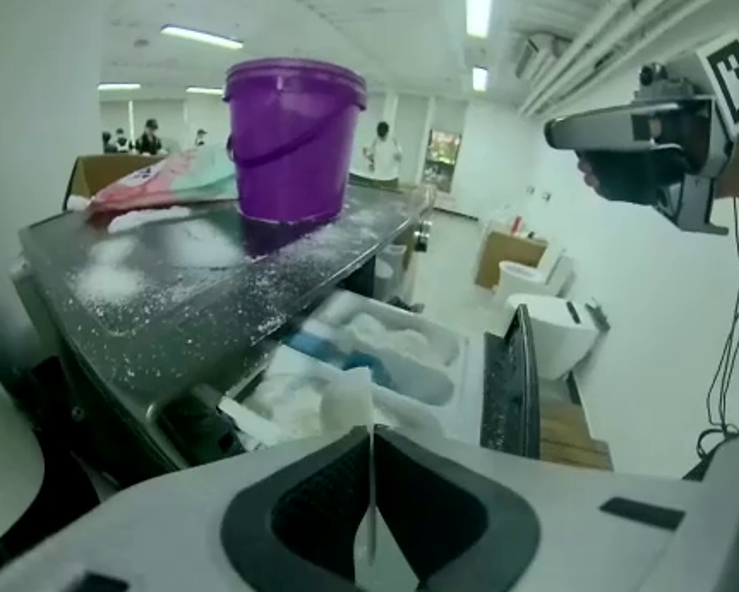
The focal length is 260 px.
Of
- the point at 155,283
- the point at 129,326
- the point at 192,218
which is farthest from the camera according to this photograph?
the point at 192,218

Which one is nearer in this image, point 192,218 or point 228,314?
point 228,314

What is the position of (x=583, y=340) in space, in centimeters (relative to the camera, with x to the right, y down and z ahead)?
(139.3, 28.5, 140.4)

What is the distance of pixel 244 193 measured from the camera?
0.264 meters

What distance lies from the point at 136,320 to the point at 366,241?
0.196 meters

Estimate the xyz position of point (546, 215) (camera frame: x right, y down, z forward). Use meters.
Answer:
(2.331, -1.067, 2.986)

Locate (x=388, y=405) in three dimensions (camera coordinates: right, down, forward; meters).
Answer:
(0.012, 0.069, 0.155)

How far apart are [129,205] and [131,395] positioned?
359mm

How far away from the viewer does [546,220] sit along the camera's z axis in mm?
2953

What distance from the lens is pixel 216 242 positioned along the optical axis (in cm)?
20.9

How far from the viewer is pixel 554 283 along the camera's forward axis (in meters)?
2.019

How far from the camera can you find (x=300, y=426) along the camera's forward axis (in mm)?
137

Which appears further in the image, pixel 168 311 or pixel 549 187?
pixel 549 187

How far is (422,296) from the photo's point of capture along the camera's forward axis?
2452 millimetres

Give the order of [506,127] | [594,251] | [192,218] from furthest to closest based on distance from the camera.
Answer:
[506,127]
[594,251]
[192,218]

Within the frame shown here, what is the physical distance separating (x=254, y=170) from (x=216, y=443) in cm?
24.9

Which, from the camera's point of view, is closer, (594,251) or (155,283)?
(155,283)

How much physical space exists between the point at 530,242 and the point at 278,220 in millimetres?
2749

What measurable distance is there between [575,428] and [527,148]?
16.299 ft

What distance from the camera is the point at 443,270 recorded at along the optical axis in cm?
299.7

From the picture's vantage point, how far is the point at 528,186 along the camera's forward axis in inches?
163.64

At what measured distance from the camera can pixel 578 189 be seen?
85.48 inches

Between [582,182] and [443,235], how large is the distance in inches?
88.73
